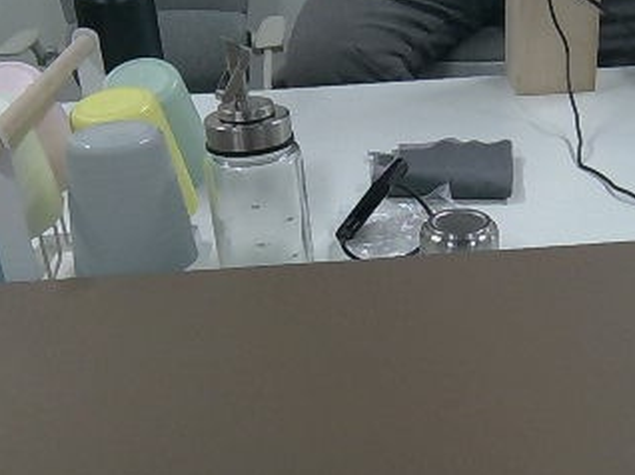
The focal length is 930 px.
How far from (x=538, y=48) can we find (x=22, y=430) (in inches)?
32.04

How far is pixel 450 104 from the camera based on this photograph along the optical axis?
41.98 inches

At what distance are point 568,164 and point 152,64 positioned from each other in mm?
413

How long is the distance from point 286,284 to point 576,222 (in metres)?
0.365

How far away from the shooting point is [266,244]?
555 millimetres

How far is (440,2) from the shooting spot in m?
1.326

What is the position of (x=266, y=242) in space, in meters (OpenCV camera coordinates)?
(-0.030, 0.003, 0.555)

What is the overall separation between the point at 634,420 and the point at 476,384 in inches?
2.67

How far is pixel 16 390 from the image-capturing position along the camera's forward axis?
0.424 meters

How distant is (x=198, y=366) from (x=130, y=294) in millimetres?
84

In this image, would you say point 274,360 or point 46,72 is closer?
point 274,360

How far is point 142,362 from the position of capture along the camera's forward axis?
1.427ft

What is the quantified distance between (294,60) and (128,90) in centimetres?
62.5

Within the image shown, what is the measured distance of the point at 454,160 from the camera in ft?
2.816

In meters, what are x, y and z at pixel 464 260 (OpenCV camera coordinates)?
(0.079, 0.012, 0.496)

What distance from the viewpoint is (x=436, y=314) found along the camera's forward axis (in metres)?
0.450

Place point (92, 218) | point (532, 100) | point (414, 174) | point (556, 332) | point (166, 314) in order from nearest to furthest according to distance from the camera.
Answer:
1. point (556, 332)
2. point (166, 314)
3. point (92, 218)
4. point (414, 174)
5. point (532, 100)

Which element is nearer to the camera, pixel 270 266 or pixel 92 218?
pixel 270 266

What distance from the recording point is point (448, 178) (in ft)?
2.700

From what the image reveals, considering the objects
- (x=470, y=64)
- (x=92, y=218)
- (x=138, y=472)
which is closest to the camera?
(x=138, y=472)

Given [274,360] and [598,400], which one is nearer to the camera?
[598,400]

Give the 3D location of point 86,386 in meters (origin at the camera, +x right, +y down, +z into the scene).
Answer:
(-0.102, 0.067, 0.420)

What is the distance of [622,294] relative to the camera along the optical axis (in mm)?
449
